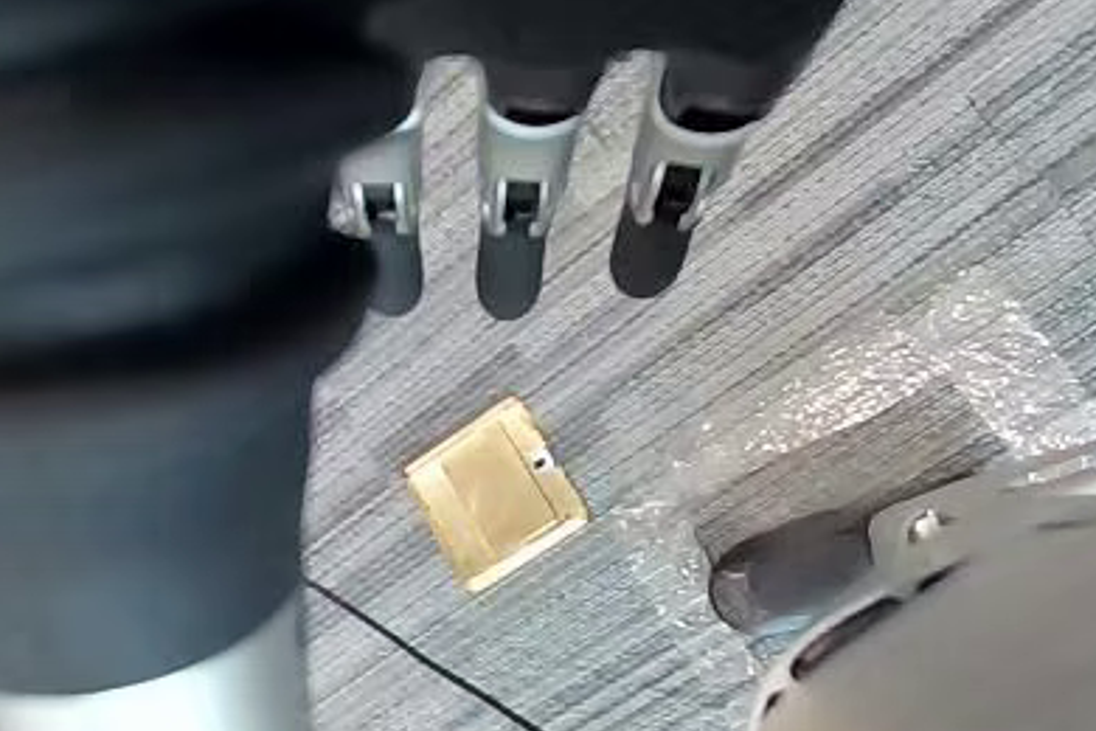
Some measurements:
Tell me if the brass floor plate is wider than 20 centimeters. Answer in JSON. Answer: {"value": false}
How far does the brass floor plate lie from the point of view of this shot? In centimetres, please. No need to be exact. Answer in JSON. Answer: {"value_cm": 65}
